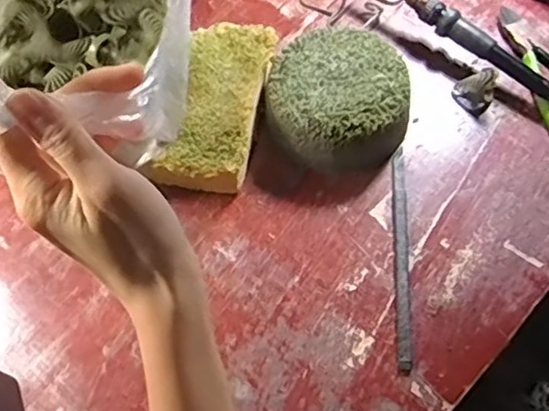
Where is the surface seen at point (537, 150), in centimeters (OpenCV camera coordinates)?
(19.8, -4.1, 45.7)

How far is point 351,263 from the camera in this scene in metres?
0.421

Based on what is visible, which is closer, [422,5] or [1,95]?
[1,95]

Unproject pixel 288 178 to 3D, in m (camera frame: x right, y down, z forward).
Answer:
(0.010, -0.020, 0.450)

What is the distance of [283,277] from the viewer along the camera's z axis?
41.8 cm

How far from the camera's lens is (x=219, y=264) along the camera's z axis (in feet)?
1.389

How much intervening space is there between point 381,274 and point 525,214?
115 mm

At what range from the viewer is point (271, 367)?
0.391m

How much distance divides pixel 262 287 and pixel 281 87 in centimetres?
14.6

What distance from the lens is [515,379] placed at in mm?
588

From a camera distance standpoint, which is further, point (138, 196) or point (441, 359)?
point (441, 359)

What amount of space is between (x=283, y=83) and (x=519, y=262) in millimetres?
209

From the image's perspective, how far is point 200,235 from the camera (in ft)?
1.428

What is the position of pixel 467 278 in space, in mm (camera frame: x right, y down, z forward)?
(133, 50, 415)

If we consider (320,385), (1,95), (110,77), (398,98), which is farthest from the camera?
(398,98)

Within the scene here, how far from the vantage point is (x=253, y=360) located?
393mm

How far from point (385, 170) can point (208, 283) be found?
15.6 cm

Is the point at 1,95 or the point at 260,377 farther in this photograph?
the point at 260,377

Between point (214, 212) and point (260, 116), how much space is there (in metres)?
0.084

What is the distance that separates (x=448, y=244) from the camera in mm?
426

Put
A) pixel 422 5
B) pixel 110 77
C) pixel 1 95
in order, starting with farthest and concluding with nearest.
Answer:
pixel 422 5, pixel 110 77, pixel 1 95

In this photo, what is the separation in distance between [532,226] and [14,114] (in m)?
0.349

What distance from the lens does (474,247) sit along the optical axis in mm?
424
